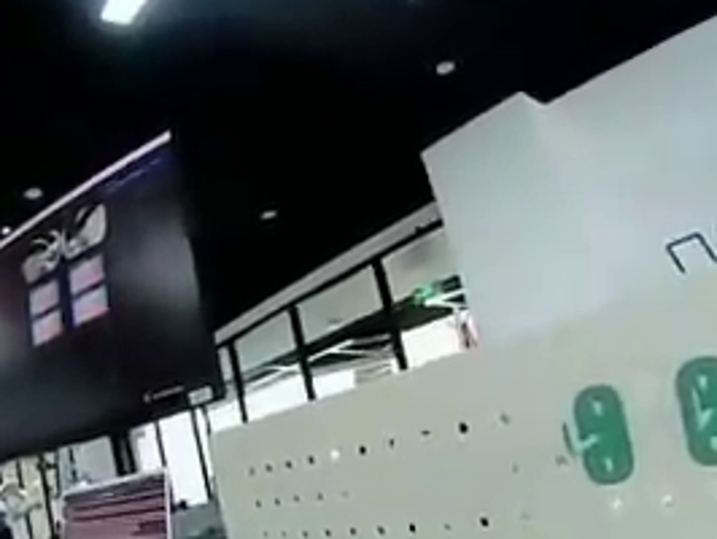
Prompt: depth from camera for pixel column 141, row 297
[centimetres] Tell me briefly.
Response: Roughly 66 cm from the viewpoint.

Prompt: For this image, determine the depth of pixel column 101, row 510. [centimetres] Tell me briefly.
Response: It's 76 cm away.

Prompt: From the camera, how far is pixel column 424, row 405? [centimetres] Tell me briefly.
Response: It's 31 cm away.

